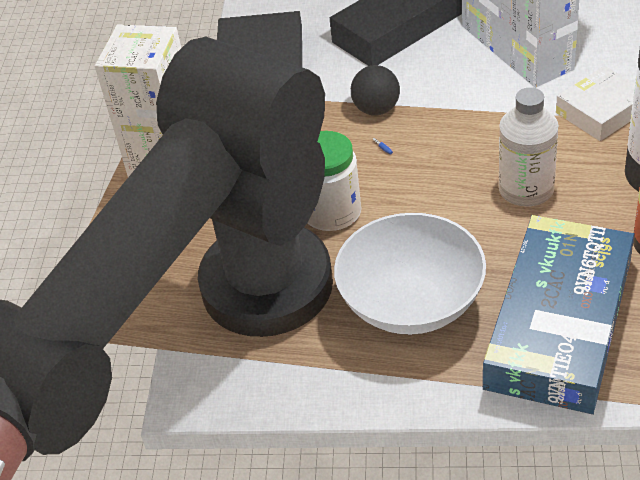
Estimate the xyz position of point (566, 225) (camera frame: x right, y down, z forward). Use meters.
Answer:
(0.260, -0.015, 1.221)

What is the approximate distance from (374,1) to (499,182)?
359 millimetres

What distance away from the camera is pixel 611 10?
1.542 m

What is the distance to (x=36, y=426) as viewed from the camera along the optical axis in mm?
1022

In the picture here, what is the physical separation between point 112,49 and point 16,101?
1564mm

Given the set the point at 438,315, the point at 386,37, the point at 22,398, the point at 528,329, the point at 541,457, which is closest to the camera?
the point at 22,398

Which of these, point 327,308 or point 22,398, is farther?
point 327,308

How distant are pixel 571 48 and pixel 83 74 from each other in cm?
162.8

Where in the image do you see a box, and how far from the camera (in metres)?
[598, 103], 1.372 metres

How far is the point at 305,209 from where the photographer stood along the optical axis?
3.755ft

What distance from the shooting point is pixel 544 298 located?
1155mm

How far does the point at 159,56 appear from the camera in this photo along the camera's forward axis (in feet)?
4.102

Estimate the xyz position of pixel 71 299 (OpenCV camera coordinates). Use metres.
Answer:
(-0.224, 0.054, 1.044)

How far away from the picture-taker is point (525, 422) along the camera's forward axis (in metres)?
1.109

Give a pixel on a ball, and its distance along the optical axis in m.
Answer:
(375, 90), 1.396 m

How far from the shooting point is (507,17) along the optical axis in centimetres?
143.3

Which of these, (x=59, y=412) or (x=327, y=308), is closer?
(x=59, y=412)

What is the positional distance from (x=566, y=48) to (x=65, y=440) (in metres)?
0.774

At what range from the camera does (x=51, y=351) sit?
1027 mm
